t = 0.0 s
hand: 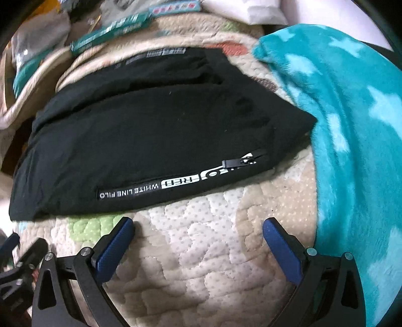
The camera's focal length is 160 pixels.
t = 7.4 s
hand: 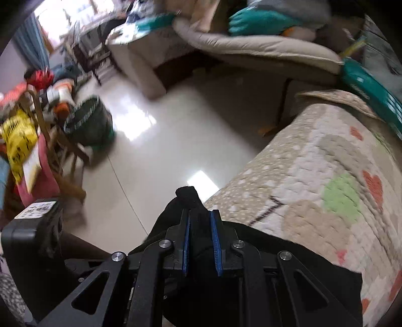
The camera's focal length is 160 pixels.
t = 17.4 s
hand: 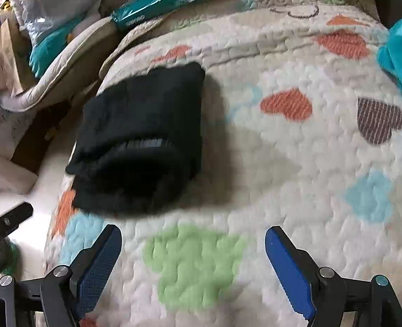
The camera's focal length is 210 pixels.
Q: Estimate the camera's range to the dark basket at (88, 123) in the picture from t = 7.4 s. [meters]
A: around 0.594 m
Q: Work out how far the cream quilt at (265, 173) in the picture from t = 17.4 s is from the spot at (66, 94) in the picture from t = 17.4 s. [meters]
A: around 0.738 m
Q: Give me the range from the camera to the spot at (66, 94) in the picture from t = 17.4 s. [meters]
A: around 0.625 m
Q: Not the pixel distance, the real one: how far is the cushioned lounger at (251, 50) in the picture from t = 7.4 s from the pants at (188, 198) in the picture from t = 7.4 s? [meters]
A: around 0.427 m
